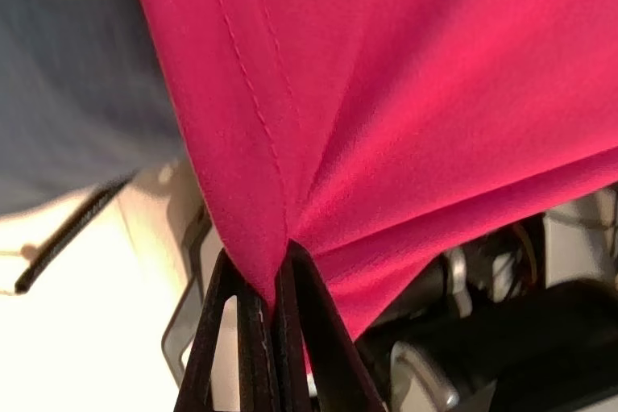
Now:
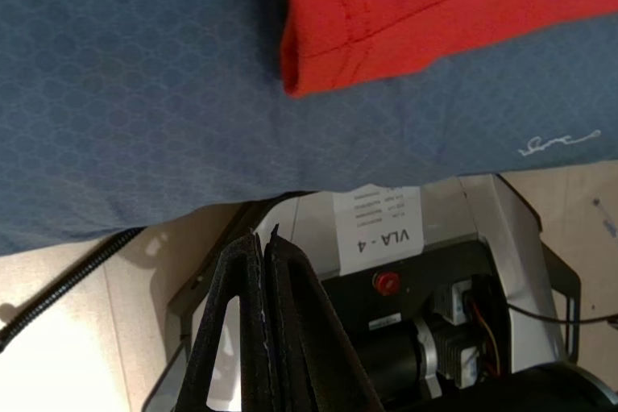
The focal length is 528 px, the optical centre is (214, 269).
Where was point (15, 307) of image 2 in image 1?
[36, 248]
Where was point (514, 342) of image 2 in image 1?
[550, 251]
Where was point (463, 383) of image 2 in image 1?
[496, 294]
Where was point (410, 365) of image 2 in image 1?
[436, 280]
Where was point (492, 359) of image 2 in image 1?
[528, 266]
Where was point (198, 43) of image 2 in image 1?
[63, 12]
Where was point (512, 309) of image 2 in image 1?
[548, 218]
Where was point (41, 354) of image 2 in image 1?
[69, 289]
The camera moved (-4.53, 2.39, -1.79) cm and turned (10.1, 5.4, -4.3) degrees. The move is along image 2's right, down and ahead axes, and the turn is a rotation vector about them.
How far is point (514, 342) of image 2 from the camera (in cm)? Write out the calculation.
In image 1: (550, 251)
Lens distortion: small
With the camera's turn undone = (550, 251) rotated by (-10.1, -5.4, 4.3) degrees = (485, 366)
Parallax in x = 485 - 514 = -29 px
Pixels from centre = 485 - 214 = 271 px
Depth = (focal length · move right - pixels from centre · move ahead) / parallax = (528 · (-4.53) - 271 · (-1.79)) / (-29) = (-2391.84 - (-485.09)) / (-29) = -1906.75 / (-29) = 65.8 cm
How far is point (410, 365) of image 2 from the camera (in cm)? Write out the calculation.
In image 1: (436, 280)
Lens distortion: small
With the camera's turn undone = (436, 280) rotated by (-10.1, -5.4, 4.3) degrees = (379, 387)
Parallax in x = 379 - 410 = -31 px
Pixels from centre = 379 - 214 = 165 px
Depth = (focal length · move right - pixels from centre · move ahead) / parallax = (528 · (-4.53) - 165 · (-1.79)) / (-31) = (-2391.84 - (-295.35)) / (-31) = -2096.49 / (-31) = 67.6 cm
